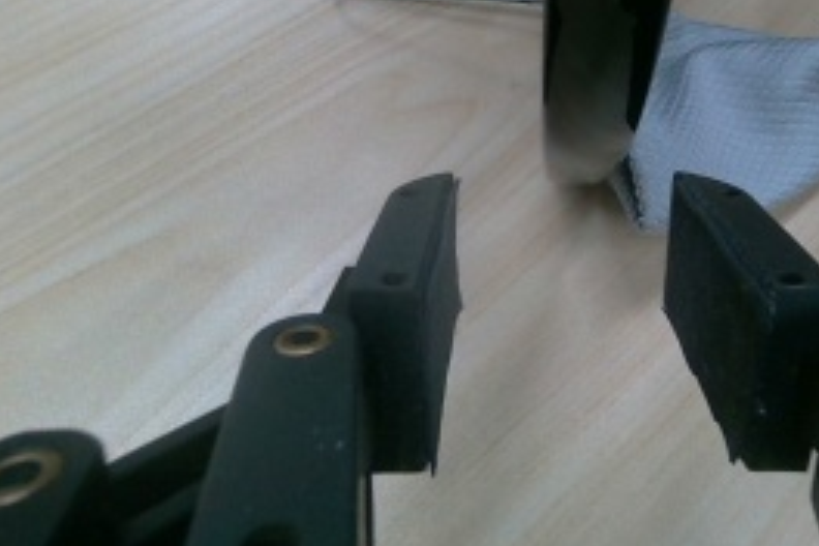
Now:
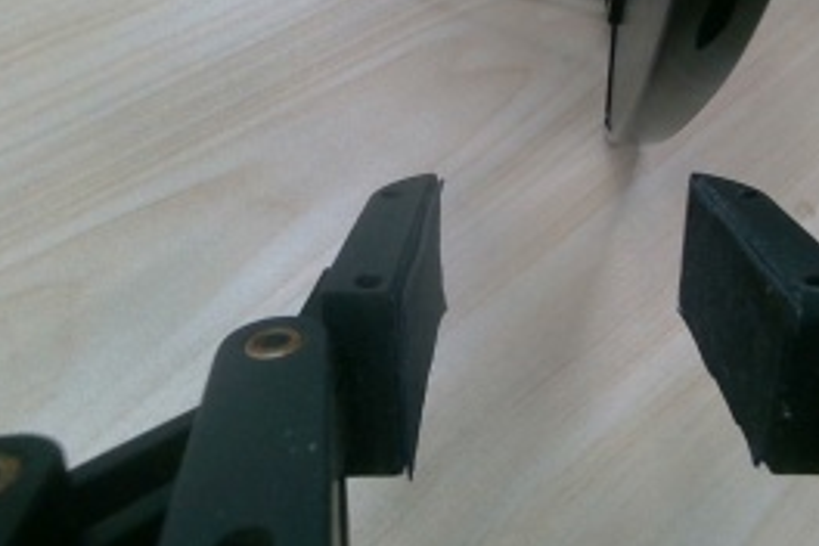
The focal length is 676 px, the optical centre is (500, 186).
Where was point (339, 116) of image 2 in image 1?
[273, 165]
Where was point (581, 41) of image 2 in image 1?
[529, 66]
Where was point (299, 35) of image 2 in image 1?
[228, 79]
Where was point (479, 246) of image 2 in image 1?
hidden
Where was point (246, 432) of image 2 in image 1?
on the gripper
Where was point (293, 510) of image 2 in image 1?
on the gripper
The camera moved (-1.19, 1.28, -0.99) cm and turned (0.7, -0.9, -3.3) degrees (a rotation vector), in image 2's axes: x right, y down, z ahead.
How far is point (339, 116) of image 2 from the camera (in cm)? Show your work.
In image 1: (273, 165)
Lens distortion: small
Without the rotation = (273, 165) rotated by (-0.7, 0.9, 3.3) degrees = (286, 161)
Parallax in x = 286 − 339 = -53 px
Pixels from centre = 286 − 500 = -214 px
Depth = (focal length × move right − pixels from centre × move ahead) / parallax = (676 × (-1.19) − (-214) × (-0.99)) / (-53) = (-804.44 − 211.86) / (-53) = -1016.3 / (-53) = 19.2 cm
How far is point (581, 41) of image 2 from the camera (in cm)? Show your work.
In image 1: (529, 66)
Lens distortion: small
Without the rotation = (529, 66) rotated by (-0.7, 0.9, 3.3) degrees = (546, 77)
Parallax in y = 77 − 41 = 36 px
Pixels from centre = 77 − 186 = -109 px
Depth = (focal length × move down − pixels from centre × move ahead) / parallax = (676 × 1.28 − (-109) × (-0.99)) / 36 = (865.28 − 107.91) / 36 = 757.37 / 36 = 21.0 cm
